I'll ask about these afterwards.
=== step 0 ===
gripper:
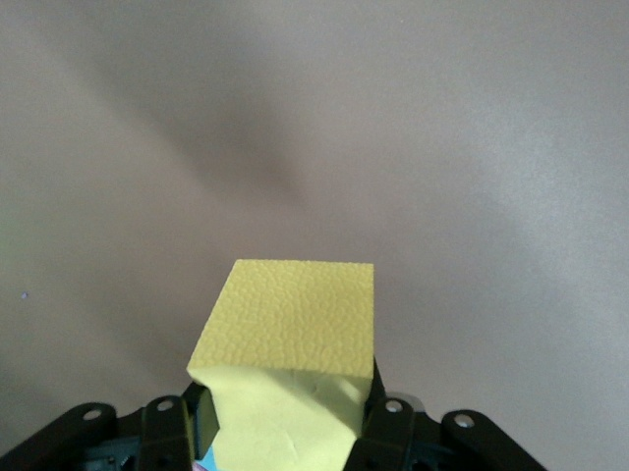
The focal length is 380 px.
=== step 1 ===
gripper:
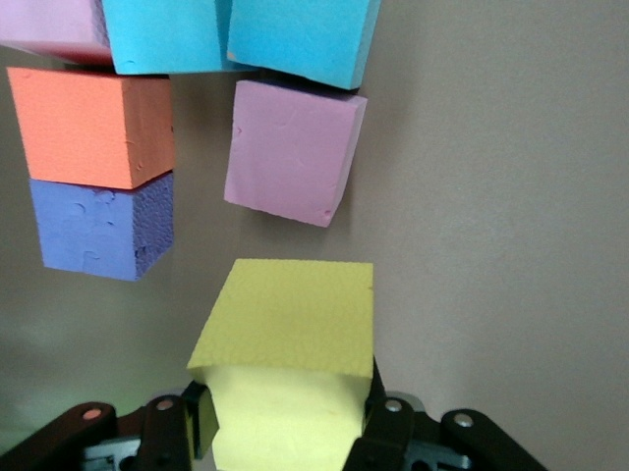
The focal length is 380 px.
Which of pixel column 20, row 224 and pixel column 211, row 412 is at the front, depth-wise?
pixel column 211, row 412

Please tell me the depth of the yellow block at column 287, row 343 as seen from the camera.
about 122 mm

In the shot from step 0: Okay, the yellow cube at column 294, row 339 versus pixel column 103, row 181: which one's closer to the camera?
the yellow cube at column 294, row 339

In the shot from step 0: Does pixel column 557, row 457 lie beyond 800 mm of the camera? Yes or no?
no

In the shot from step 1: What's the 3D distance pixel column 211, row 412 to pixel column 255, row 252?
about 164 mm

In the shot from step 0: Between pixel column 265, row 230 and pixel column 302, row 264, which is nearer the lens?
pixel column 302, row 264

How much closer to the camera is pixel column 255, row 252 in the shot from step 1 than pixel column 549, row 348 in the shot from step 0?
52 mm

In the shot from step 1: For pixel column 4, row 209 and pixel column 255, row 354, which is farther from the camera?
pixel column 4, row 209

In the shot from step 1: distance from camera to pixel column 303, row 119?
about 184 mm

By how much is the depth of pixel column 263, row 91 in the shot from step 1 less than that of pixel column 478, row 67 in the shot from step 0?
60 mm

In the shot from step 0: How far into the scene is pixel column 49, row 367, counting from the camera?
about 441 mm

